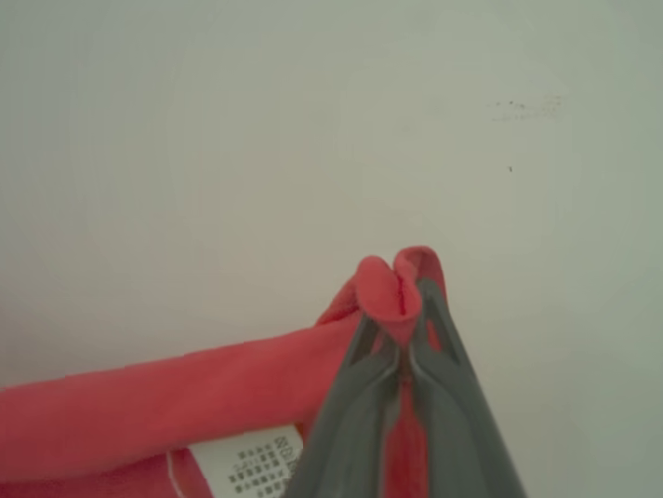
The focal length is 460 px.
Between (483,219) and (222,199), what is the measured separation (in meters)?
0.14

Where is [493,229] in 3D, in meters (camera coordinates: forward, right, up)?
(0.211, 0.078, 0.010)

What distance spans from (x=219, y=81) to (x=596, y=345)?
0.23 metres

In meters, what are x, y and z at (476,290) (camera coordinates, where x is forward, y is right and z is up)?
(0.210, 0.069, -0.020)

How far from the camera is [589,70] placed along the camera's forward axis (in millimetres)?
210

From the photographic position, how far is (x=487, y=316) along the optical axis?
0.21 metres

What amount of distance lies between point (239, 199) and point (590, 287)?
18.8 cm

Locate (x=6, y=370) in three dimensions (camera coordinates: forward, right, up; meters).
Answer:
(0.302, -0.190, -0.073)

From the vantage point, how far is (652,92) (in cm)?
20.3

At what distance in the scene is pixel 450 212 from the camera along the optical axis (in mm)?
218

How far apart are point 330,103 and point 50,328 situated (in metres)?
0.21

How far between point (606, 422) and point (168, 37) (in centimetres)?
30.0

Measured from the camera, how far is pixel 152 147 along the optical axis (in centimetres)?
27.3

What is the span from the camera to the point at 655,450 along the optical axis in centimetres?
20.5

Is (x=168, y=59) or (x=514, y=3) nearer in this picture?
(x=514, y=3)

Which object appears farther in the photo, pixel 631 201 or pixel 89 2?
pixel 89 2

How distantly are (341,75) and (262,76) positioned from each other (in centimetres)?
4.2

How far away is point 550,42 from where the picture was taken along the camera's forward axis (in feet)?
0.70

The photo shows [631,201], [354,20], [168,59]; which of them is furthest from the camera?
[168,59]

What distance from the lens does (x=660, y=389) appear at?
198 millimetres

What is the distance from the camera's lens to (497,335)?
21.1cm

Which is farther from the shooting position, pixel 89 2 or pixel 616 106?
pixel 89 2

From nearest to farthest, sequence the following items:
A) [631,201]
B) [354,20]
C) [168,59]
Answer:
1. [631,201]
2. [354,20]
3. [168,59]
